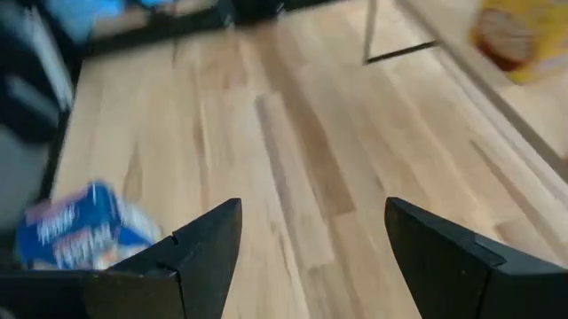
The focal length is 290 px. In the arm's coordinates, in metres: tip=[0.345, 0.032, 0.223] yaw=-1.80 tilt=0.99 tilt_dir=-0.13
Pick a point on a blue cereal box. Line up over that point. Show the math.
Blue cereal box: pixel (83, 230)
Where the gripper would land: (331, 307)
Offset right in the image ≈ -0.205 m
Offset up in the image ≈ 0.044 m
Image right, in the arm's axes = (cos(yaw), sin(yaw)) = (cos(-1.80), sin(-1.80)) = (-0.227, -0.974)
Image up, in the arm's axes = (-sin(yaw), cos(yaw)) = (0.974, -0.227)
Move = offset right × image right + offset up × image up = -0.205 × (-0.227, -0.974) + 0.044 × (0.974, -0.227) = (0.089, 0.190) m
Goal = tip + move = (0.345, 0.032) + (0.089, 0.190) = (0.434, 0.222) m
Distance to move = √(0.089² + 0.190²) = 0.210 m
Lined up before moving (within 0.02 m)? 0.210 ≥ 0.02, so no
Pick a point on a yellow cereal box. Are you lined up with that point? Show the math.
Yellow cereal box: pixel (519, 30)
Where the gripper would land: (331, 307)
Offset right in the image ≈ 0.165 m
Offset up in the image ≈ 0.167 m
Image right, in the arm's axes = (cos(yaw), sin(yaw)) = (cos(-1.80), sin(-1.80)) = (-0.227, -0.974)
Image up, in the arm's axes = (-sin(yaw), cos(yaw)) = (0.974, -0.227)
Move = offset right × image right + offset up × image up = 0.165 × (-0.227, -0.974) + 0.167 × (0.974, -0.227) = (0.125, -0.199) m
Goal = tip + move = (0.345, 0.032) + (0.125, -0.199) = (0.470, -0.167) m
Distance to move = √(0.125² + (-0.199)²) = 0.235 m
Lined up (within 0.02 m)? 0.235 ≥ 0.02, so no
